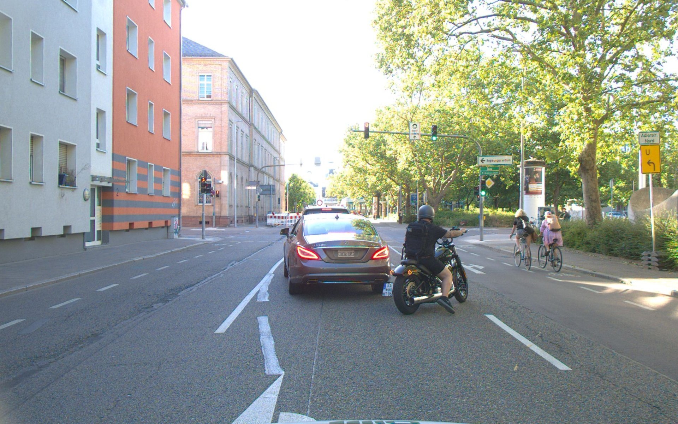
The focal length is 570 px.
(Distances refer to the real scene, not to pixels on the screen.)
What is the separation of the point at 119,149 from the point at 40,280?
1093 centimetres

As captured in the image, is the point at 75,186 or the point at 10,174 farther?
the point at 75,186

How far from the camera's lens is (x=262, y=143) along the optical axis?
226 ft

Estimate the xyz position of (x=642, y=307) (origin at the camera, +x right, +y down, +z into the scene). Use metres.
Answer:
(4.98, 1.58, 9.53)

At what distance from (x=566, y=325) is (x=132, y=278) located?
951 cm

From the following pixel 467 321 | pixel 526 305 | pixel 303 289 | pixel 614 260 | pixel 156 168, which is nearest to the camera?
pixel 467 321

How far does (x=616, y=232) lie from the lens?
711 inches

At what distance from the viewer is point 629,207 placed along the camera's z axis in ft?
60.2

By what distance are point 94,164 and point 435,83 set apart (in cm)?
1357

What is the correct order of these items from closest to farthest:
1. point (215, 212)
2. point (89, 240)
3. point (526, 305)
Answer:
point (526, 305), point (89, 240), point (215, 212)

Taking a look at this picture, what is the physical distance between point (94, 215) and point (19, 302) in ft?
39.2

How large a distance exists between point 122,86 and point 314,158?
29861mm

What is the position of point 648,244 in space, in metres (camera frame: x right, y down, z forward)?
(8.44, 0.96, 15.83)

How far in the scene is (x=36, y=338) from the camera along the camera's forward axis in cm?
711

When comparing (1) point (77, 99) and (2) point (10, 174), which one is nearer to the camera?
(2) point (10, 174)

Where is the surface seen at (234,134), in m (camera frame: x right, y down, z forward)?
(-9.92, -6.37, 51.23)

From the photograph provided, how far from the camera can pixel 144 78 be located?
25.3 metres

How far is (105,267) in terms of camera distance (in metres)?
15.3

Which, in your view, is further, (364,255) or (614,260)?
(614,260)

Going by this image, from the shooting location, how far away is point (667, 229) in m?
15.4

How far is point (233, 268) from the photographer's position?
606 inches

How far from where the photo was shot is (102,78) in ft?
68.6

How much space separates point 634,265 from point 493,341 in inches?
425
